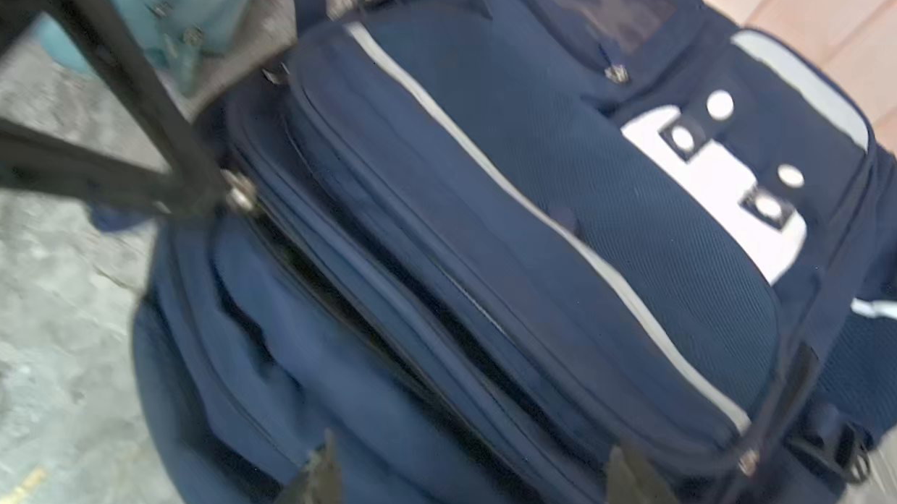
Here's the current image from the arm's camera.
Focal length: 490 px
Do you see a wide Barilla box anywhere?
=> no
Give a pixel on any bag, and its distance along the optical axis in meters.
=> (560, 217), 0.209m
